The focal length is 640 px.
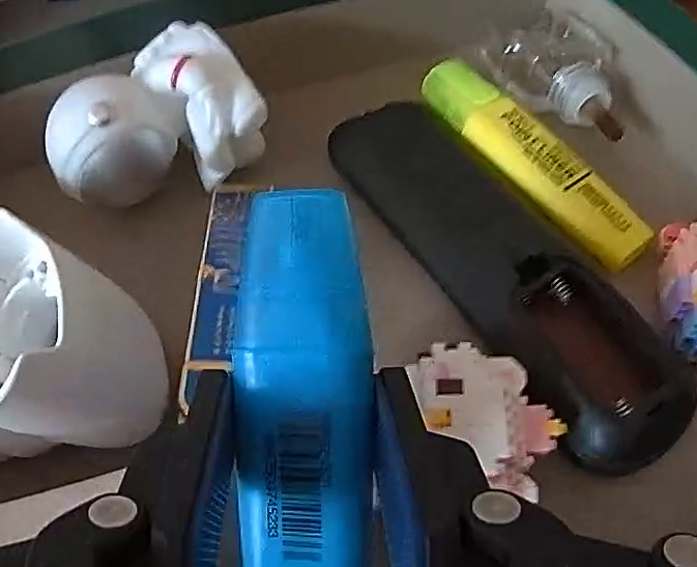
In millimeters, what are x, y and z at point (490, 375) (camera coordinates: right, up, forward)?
(33, -22, 147)

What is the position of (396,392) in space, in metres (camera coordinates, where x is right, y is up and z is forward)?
(0.008, -0.019, 0.111)

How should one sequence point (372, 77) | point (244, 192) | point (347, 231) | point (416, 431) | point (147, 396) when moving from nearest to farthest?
1. point (416, 431)
2. point (347, 231)
3. point (147, 396)
4. point (244, 192)
5. point (372, 77)

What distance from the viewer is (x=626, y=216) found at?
19.6 centimetres

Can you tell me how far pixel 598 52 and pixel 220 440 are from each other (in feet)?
0.720

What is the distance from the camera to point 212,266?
0.179 meters

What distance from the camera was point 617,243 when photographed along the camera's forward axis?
0.191 meters

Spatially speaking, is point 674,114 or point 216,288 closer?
point 216,288

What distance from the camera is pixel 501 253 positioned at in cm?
18.2

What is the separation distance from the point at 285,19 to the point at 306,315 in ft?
0.502

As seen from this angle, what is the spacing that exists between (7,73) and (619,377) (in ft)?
0.716

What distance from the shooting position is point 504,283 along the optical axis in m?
0.176

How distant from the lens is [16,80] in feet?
0.638

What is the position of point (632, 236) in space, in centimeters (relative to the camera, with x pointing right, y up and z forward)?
(9.2, 1.3, 19.1)

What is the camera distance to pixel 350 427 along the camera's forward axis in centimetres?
11.0

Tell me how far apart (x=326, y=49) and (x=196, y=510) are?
0.200 meters

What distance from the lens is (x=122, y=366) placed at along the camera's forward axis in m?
0.142

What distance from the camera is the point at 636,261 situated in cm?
19.4

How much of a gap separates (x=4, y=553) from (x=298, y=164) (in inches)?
6.81

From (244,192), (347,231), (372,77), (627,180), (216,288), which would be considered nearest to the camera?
(347,231)

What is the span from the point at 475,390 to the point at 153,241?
0.387 ft

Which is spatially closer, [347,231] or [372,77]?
[347,231]

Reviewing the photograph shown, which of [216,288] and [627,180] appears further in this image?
[627,180]
